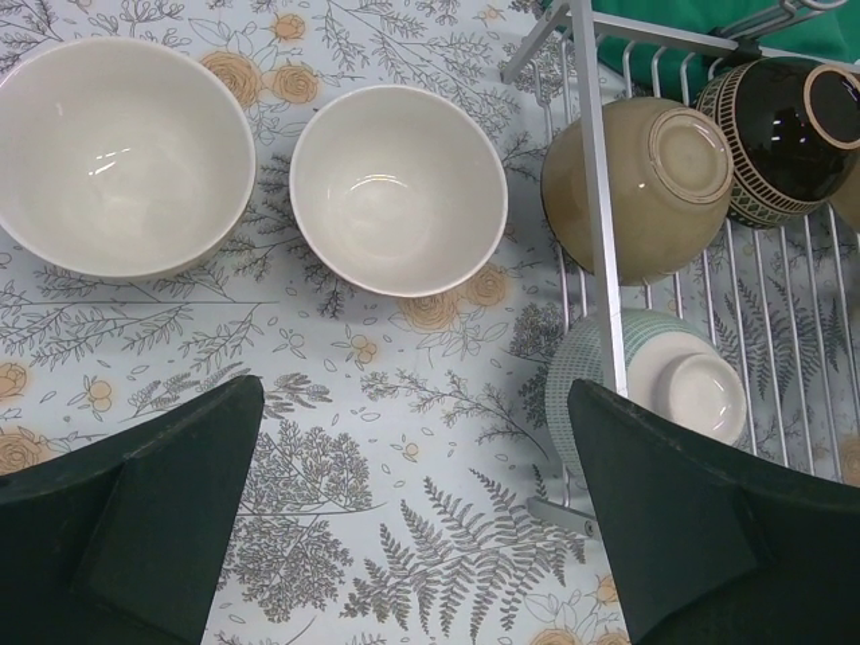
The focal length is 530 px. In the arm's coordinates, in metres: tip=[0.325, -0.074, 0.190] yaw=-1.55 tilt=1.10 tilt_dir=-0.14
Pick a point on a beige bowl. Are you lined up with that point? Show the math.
Beige bowl: at (667, 151)
Where the gripper would land if it went straight down: (335, 411)
Gap right in the image ≈ 0.151 m
Gap up in the image ≈ 0.130 m
Image right, in the arm's axes = (cos(yaw), sin(yaw)) = (cos(-1.55), sin(-1.55)) = (0.021, -1.000)
Image up, in the arm's axes = (-sin(yaw), cos(yaw)) = (1.000, 0.021)
Move = gap right × image right + gap up × image up = 0.151 × (0.021, -1.000) + 0.130 × (1.000, 0.021) = (0.133, -0.148) m
Target = tip + move = (0.325, -0.074) + (0.133, -0.148) = (0.458, -0.222) m
Distance to move = √(0.133² + (-0.148)²) = 0.199 m
Lined up (within 0.02 m)? 0.199 ≥ 0.02, so no
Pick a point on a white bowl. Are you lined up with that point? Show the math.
White bowl: at (129, 160)
Where the gripper would land if it went straight down: (335, 411)
Gap right in the image ≈ -0.119 m
Gap up in the image ≈ 0.134 m
Image right, in the arm's axes = (cos(yaw), sin(yaw)) = (cos(-1.55), sin(-1.55)) = (0.021, -1.000)
Image up, in the arm's axes = (-sin(yaw), cos(yaw)) = (1.000, 0.021)
Move = gap right × image right + gap up × image up = -0.119 × (0.021, -1.000) + 0.134 × (1.000, 0.021) = (0.132, 0.122) m
Target = tip + move = (0.325, -0.074) + (0.132, 0.122) = (0.457, 0.048) m
Distance to move = √(0.132² + 0.122²) = 0.180 m
Lined up (within 0.02 m)? 0.180 ≥ 0.02, so no
